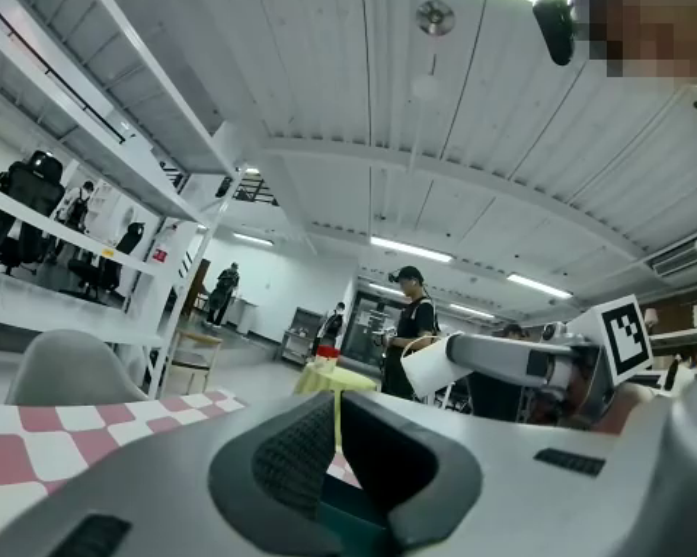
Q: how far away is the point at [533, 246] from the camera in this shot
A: 268.6 centimeters
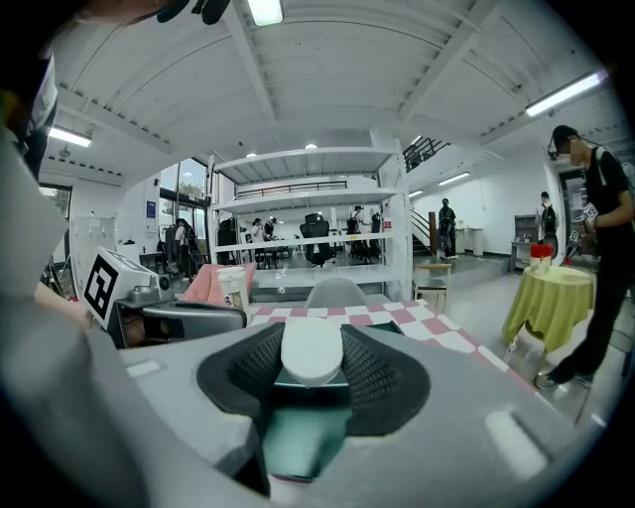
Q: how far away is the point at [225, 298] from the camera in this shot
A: 41.9 centimeters
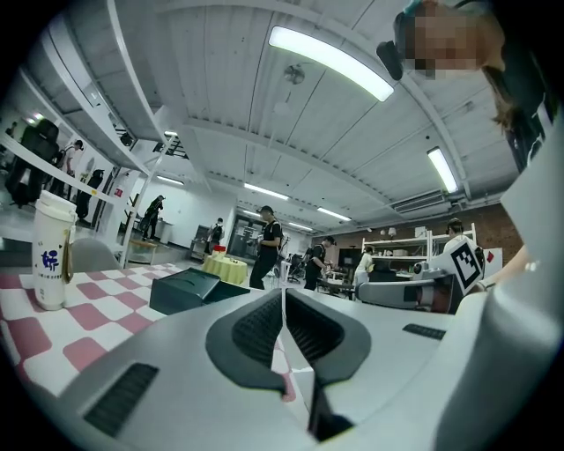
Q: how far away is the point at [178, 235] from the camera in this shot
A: 365.9 centimeters
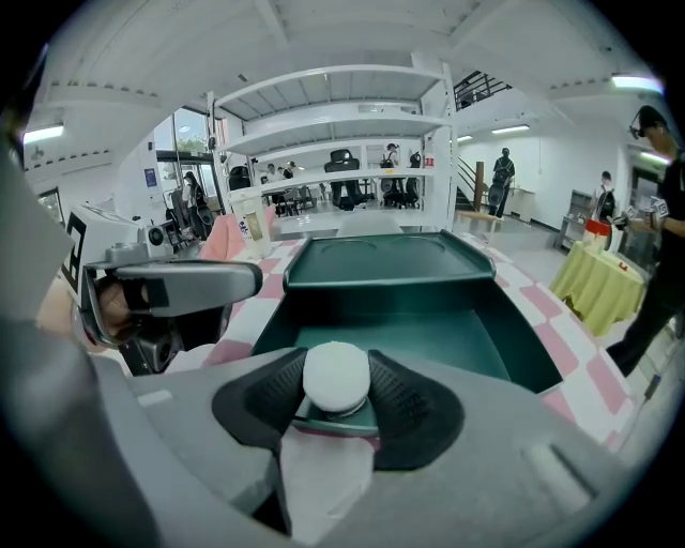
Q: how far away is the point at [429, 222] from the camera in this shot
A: 131.2 centimeters
